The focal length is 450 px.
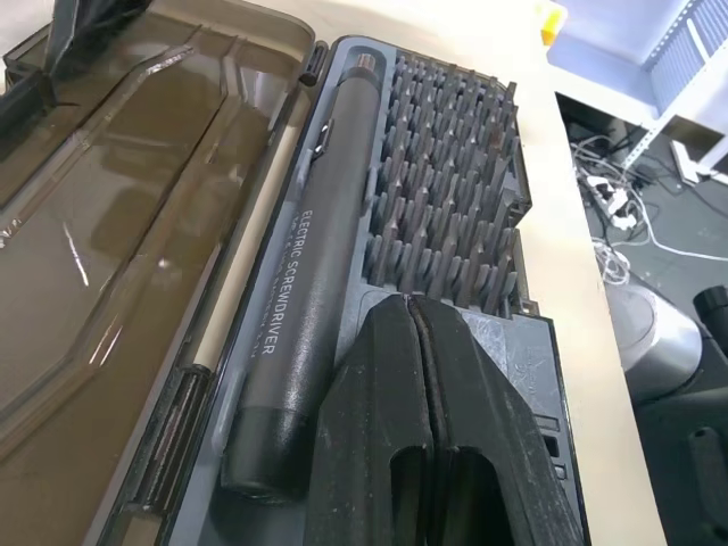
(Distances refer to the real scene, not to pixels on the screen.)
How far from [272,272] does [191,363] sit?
0.087ft

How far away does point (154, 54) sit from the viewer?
16.6cm

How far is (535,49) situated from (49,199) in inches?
10.39

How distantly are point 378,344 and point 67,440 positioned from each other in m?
0.065

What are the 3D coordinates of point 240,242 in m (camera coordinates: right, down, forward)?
(-0.032, -0.009, 0.118)

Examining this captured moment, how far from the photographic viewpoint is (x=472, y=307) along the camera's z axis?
0.384 ft

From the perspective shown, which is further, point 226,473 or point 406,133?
point 406,133

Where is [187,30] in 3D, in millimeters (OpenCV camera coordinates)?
(-72, -101, 184)

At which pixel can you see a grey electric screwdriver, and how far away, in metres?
(308,286), 0.098 metres

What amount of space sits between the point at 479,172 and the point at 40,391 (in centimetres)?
13.2

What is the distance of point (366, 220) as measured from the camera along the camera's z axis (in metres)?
0.121

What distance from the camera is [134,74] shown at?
0.156 metres

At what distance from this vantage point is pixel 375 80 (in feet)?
0.547

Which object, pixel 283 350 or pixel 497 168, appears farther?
pixel 497 168

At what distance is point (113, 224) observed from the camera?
4.67 inches

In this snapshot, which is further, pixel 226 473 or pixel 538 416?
pixel 538 416

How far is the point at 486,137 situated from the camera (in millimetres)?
163

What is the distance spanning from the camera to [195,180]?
0.441ft
